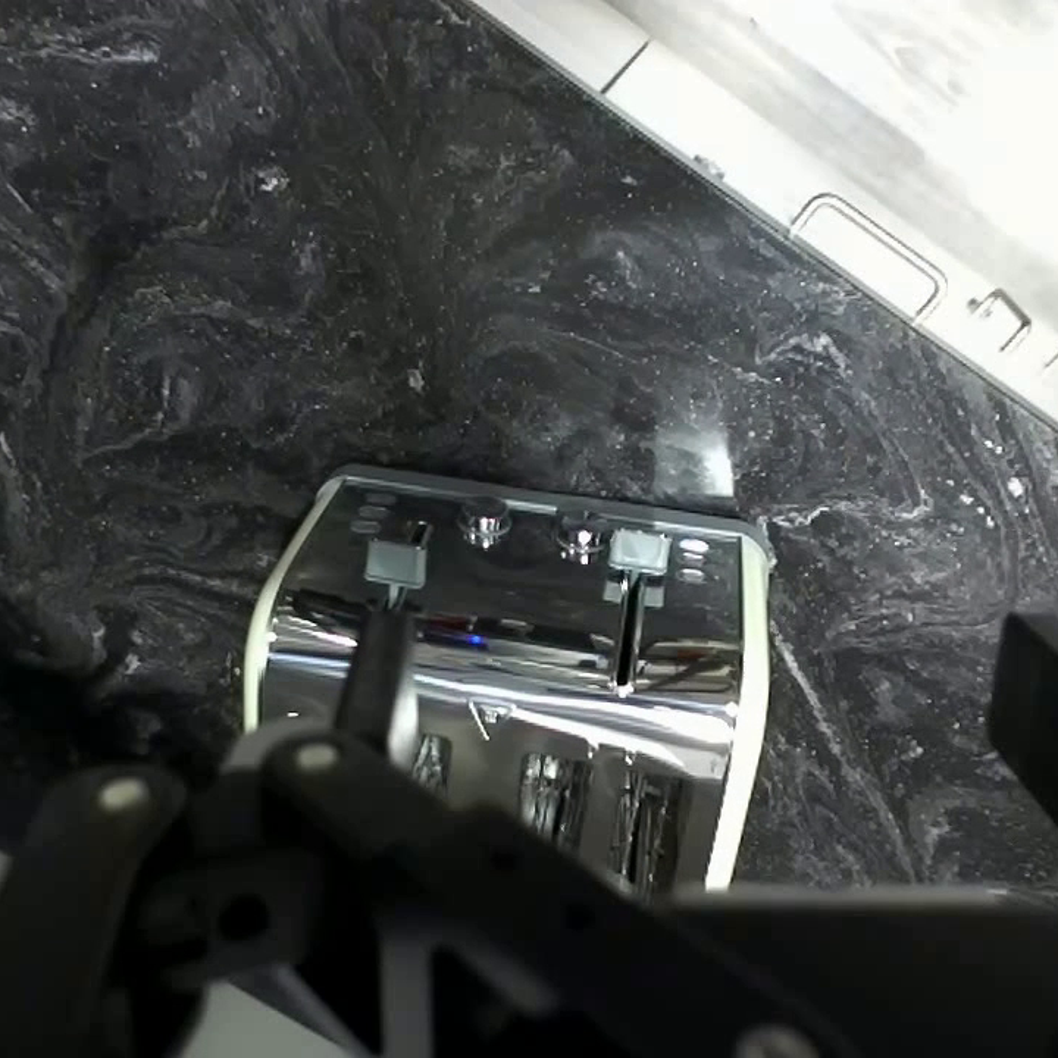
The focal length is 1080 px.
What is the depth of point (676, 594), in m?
0.59
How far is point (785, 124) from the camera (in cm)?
54.1
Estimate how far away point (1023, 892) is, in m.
0.73
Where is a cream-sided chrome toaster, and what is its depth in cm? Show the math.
Position in the image: (519, 648)
Edges: (247, 642), (766, 716)
Size in pixels = sqrt((766 - 247)^2 + (716 - 642)^2) = 524 px
Actual size: about 26.8 cm
Distance = focal length * actual size / size in pixels = 1080 * 26.8 / 524 = 55.2 cm
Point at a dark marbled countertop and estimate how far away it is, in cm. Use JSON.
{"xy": [138, 338], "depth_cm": 65.0}
